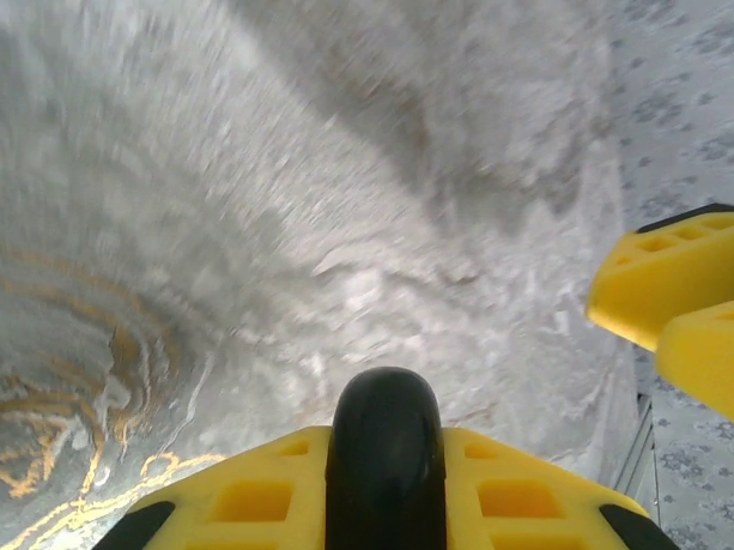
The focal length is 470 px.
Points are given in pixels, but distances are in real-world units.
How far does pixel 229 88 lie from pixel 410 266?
10.6 cm

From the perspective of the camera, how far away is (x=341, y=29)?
0.183 m

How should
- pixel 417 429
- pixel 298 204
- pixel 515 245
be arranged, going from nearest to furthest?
pixel 417 429
pixel 298 204
pixel 515 245

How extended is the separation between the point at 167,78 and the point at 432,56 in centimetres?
14.5

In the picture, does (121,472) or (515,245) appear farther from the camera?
(515,245)

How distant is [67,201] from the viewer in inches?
4.37

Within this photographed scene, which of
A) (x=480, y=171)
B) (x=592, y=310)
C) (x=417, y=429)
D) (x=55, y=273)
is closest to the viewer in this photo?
(x=417, y=429)

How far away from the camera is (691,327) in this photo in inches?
4.20

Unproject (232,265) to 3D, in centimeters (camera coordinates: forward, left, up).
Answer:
(14.4, 4.1, 0.3)

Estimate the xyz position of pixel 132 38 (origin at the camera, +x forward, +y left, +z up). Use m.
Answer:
(0.123, 0.061, 0.061)

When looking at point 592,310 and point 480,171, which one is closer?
point 592,310

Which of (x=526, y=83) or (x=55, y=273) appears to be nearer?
(x=55, y=273)

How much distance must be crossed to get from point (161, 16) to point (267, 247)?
0.071 metres

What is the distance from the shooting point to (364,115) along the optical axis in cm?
19.2

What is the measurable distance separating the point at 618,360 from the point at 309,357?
1.450ft

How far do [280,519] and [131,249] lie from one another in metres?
0.082

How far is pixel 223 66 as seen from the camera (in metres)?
0.143

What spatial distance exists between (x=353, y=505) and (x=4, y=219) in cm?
9.5

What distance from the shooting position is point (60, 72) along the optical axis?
11.1 cm

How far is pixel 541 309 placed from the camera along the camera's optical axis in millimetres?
331

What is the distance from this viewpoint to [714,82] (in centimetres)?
50.3

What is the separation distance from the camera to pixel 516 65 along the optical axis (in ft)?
1.015

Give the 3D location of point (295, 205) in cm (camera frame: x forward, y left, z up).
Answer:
(16.3, 2.5, 2.4)
